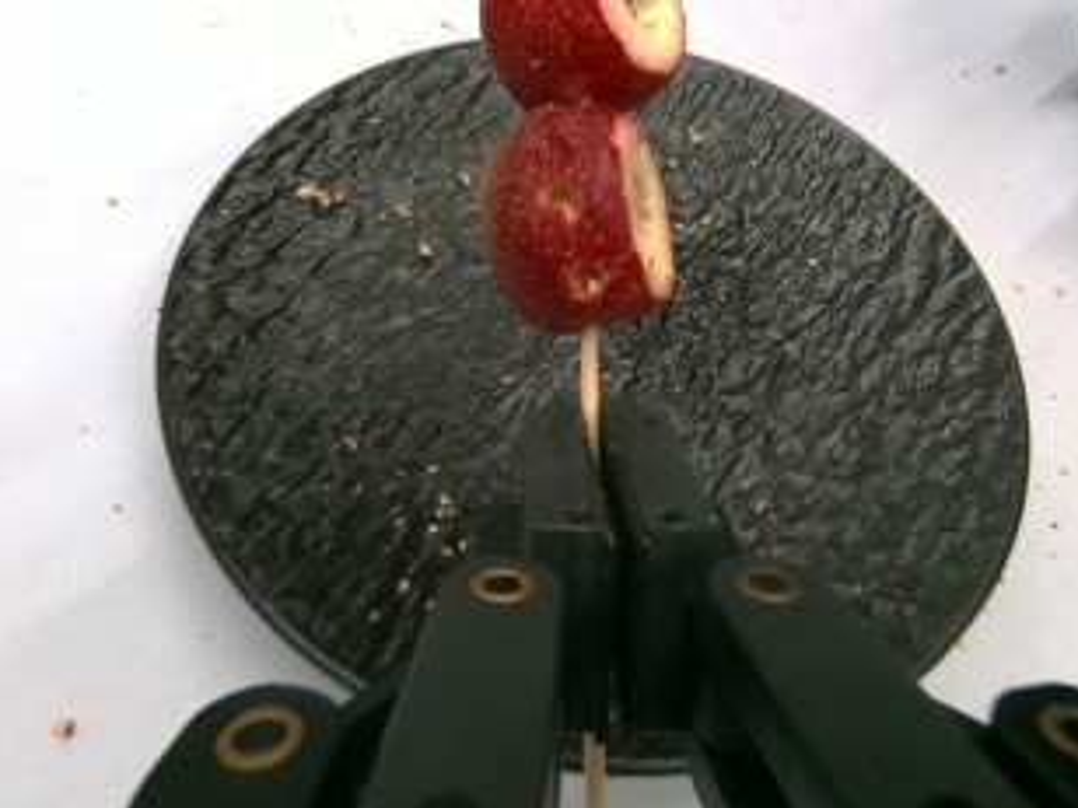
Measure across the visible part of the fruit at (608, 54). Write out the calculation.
Real span ≈ 2.5 cm
Edge pixels: (488, 54), (684, 54)
Span in pixels = 684 − 488 = 196 px
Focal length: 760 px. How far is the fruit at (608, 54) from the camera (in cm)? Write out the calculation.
Distance from the camera = focal length × real span / span in pixels = 760 × 2.5 / 196 = 9.7 cm
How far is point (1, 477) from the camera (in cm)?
17.6
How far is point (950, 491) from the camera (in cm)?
17.4
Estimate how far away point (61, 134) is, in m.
0.230
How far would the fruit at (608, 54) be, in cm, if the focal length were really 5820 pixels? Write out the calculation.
Distance from the camera = focal length × real span / span in pixels = 5820 × 2.5 / 196 = 74.2 cm
